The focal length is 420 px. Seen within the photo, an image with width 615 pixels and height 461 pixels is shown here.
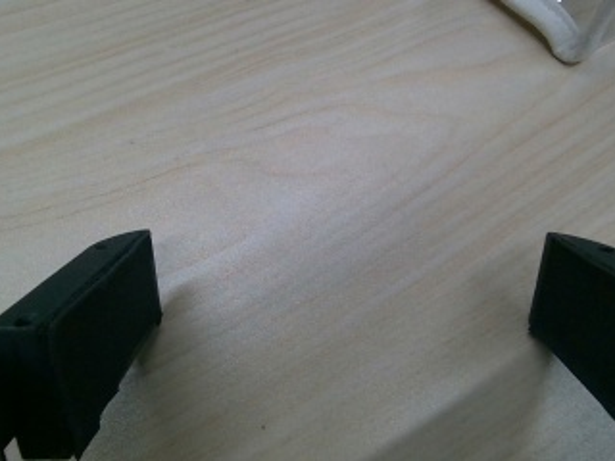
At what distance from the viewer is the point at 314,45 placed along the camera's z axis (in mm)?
139

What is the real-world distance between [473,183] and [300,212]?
0.048m

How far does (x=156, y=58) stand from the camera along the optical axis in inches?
5.34

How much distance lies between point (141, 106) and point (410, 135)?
0.267 feet

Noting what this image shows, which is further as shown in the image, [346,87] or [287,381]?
[346,87]

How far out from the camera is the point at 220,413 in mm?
87

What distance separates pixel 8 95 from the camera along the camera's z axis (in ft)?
0.420

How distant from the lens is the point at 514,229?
10.8 cm

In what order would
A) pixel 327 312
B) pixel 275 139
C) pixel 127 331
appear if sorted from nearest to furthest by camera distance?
pixel 127 331
pixel 327 312
pixel 275 139

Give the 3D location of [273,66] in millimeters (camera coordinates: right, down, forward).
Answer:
(-11, -53, 134)

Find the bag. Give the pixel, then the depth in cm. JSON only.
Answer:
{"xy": [571, 29], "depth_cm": 13.5}

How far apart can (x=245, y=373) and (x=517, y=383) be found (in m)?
0.060

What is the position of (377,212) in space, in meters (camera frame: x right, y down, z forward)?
(0.018, -0.005, 0.110)

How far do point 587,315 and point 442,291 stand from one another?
3.4cm

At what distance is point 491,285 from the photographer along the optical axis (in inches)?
3.97

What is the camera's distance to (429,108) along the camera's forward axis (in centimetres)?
12.6

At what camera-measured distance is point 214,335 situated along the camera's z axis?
0.311ft

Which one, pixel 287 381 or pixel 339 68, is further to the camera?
pixel 339 68
